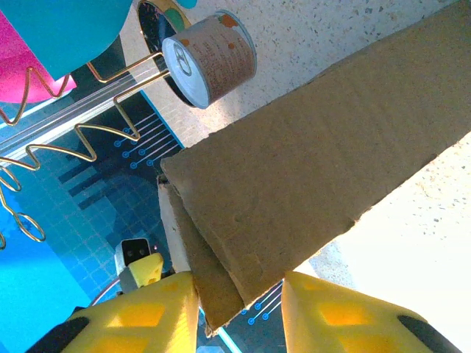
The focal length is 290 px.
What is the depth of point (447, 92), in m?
0.121
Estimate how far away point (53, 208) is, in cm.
72.1
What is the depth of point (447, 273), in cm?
24.7
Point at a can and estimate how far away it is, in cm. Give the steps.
Pixel: (210, 58)
Edge pixels: (192, 26), (231, 90)
Size in the image = √((231 − 192)² + (90 − 26)²) = 75 px
True size ≈ 6.8 cm
Depth = focal length × true size / size in the image = 290 × 6.8 / 75 = 26.3 cm
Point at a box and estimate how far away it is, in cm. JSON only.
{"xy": [259, 195], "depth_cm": 9.5}
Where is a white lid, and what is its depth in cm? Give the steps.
Pixel: (185, 73)
Edge pixels: (164, 39), (206, 106)
Size in the image = √((206 − 164)² + (106 − 39)²) = 79 px
True size ≈ 7.3 cm
Depth = focal length × true size / size in the image = 290 × 7.3 / 79 = 26.8 cm
